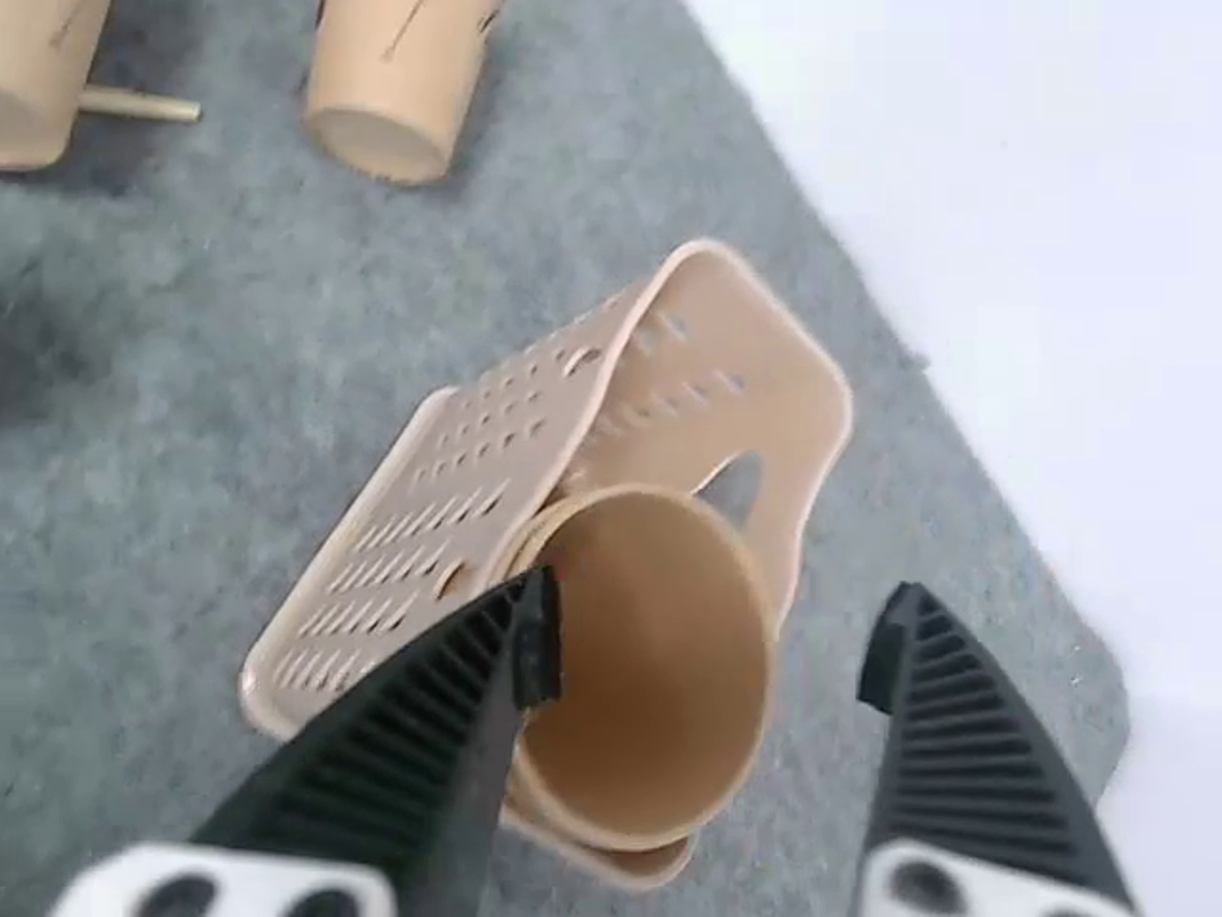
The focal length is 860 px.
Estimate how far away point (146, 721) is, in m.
0.27
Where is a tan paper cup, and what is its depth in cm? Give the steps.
Location: (396, 62)
Edges: (315, 55), (469, 97)
Size in pixels = √((469 - 315)² + (97 - 55)²) = 160 px
Real size ≈ 5.4 cm
Depth = focal length × real size / size in pixels = 860 × 5.4 / 160 = 29.0 cm
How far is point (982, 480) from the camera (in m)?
0.56
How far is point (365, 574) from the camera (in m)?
0.26
